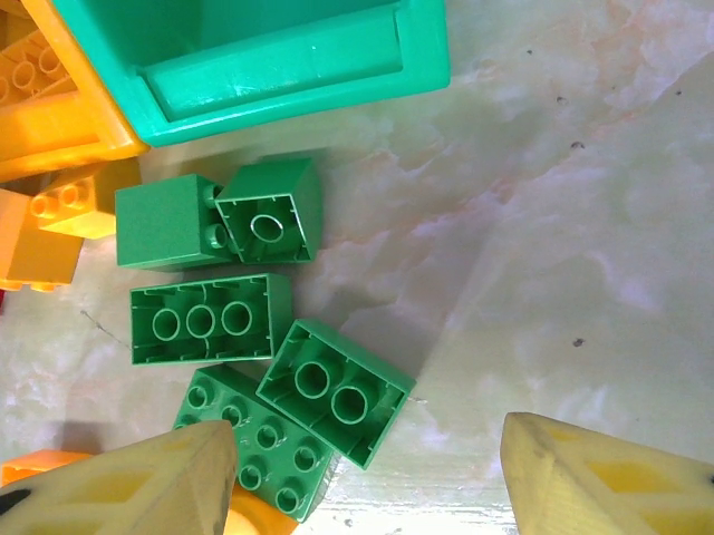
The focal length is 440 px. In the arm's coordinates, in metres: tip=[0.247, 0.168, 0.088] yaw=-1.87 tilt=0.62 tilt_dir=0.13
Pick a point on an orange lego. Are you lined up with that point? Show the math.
Orange lego: at (75, 206)
Going straight down, the gripper lands at: (422, 387)
Offset right in the picture ~ -0.137 m
Offset up in the picture ~ 0.076 m
Picture right, in the arm's axes = (cos(yaw), sin(yaw)) = (cos(-1.87), sin(-1.87)) = (-0.295, -0.956)
Picture up, in the arm's axes = (-sin(yaw), cos(yaw)) = (0.956, -0.295)
Move = offset right * picture right + offset up * picture up = -0.137 * (-0.295, -0.956) + 0.076 * (0.956, -0.295) = (0.113, 0.109) m
Target = tip + move = (0.247, 0.168) + (0.113, 0.109) = (0.360, 0.277) m
Length of the move = sqrt(0.113**2 + 0.109**2) = 0.157 m
Lined up (within 0.02 m)? 0.157 >= 0.02, so no
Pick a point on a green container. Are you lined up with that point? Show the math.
Green container: at (194, 69)
Going straight down, the gripper lands at: (422, 387)
Offset right in the picture ~ -0.069 m
Offset up in the picture ~ 0.115 m
Picture right, in the arm's axes = (cos(yaw), sin(yaw)) = (cos(-1.87), sin(-1.87)) = (-0.295, -0.956)
Picture up, in the arm's axes = (-sin(yaw), cos(yaw)) = (0.956, -0.295)
Move = offset right * picture right + offset up * picture up = -0.069 * (-0.295, -0.956) + 0.115 * (0.956, -0.295) = (0.130, 0.032) m
Target = tip + move = (0.247, 0.168) + (0.130, 0.032) = (0.377, 0.200) m
Length of the move = sqrt(0.130**2 + 0.032**2) = 0.134 m
Lined up (within 0.02 m)? 0.134 >= 0.02, so no
